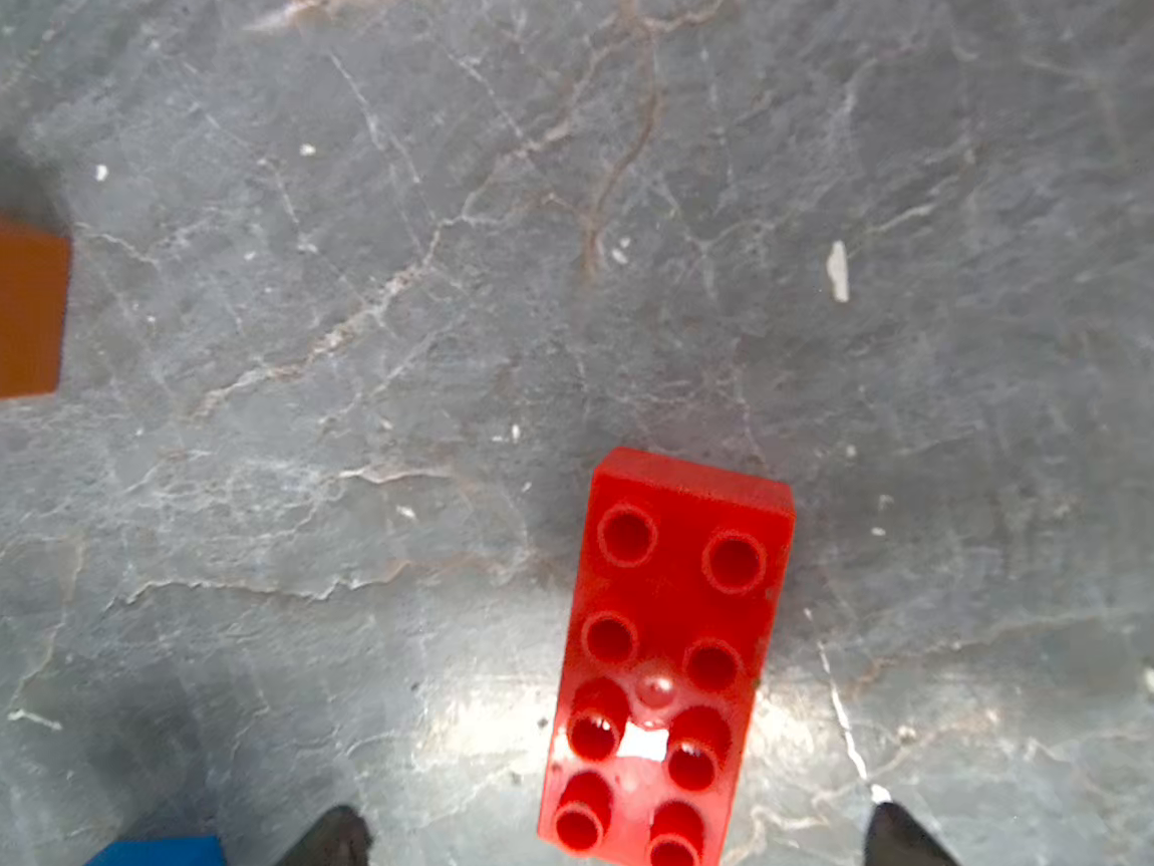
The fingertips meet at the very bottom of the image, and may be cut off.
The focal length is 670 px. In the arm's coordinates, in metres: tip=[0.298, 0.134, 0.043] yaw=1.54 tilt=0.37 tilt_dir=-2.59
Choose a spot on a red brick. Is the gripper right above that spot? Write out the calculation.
Red brick: at (663, 665)
Where the gripper would land: (636, 783)
Offset right in the picture ≈ 0.003 m
Offset up in the picture ≈ 0.019 m
Picture right, in the arm's axes = (cos(yaw), sin(yaw)) = (cos(1.54), sin(1.54)) = (0.031, 1.000)
Picture up, in the arm's axes = (-sin(yaw), cos(yaw)) = (-1.000, 0.031)
Move = offset right × picture right + offset up × picture up = 0.003 × (0.031, 1.000) + 0.019 × (-1.000, 0.031) = (-0.019, 0.004) m
Goal = tip + move = (0.298, 0.134) + (-0.019, 0.004) = (0.279, 0.138) m
Length of the move = √((-0.019)² + 0.004²) = 0.019 m
Lined up (within 0.02 m)? 0.019 < 0.02, so yes
